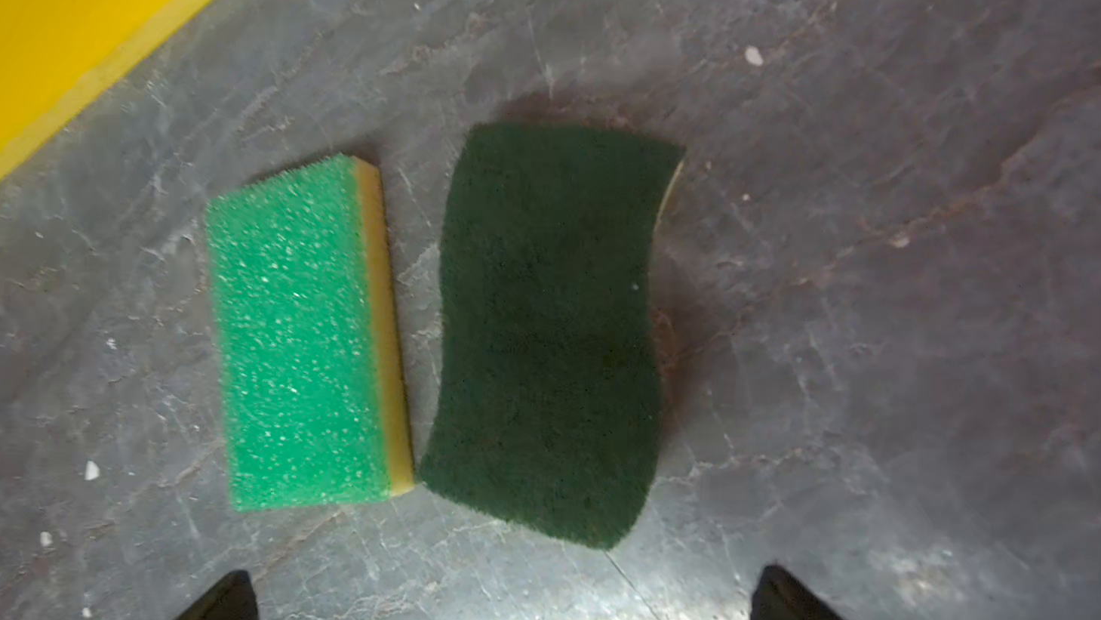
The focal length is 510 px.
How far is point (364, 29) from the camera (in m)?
0.20
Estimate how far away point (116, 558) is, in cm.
24.1
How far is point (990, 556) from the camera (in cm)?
13.0
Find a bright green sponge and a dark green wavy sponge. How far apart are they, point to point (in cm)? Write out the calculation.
Bright green sponge: pixel (302, 335), depth ≈ 18.3 cm
Dark green wavy sponge: pixel (546, 335), depth ≈ 14.6 cm
Gap across the image ≈ 8.4 cm
Depth gap = 18.3 − 14.6 = 3.7 cm
Straight-line distance = √(gap across the image² + depth gap²) = √(8.4² + 3.7²) = 9.2 cm
